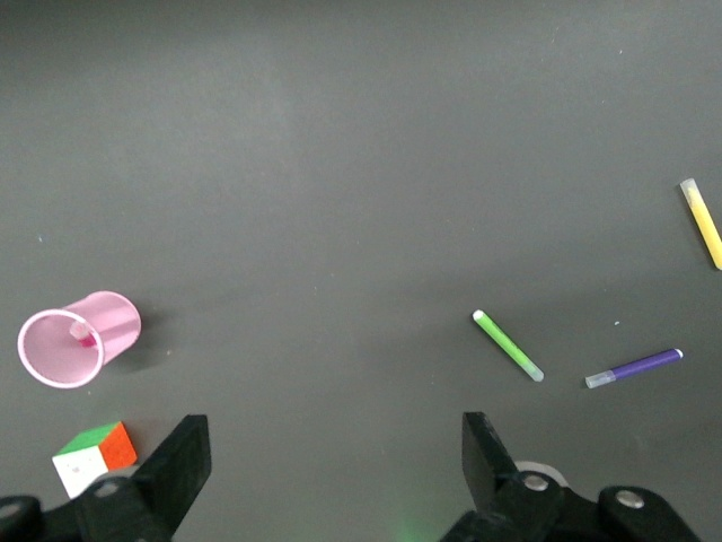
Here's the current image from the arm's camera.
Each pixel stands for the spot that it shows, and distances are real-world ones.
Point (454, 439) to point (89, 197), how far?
57.2cm

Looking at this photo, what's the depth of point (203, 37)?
50.1cm

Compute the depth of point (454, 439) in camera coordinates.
61.0cm

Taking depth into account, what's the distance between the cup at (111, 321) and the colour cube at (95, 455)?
17.5cm

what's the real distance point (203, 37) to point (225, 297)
30.9cm

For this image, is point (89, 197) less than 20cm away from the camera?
No

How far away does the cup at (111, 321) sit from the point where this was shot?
51.9cm

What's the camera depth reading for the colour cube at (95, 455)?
54.2cm

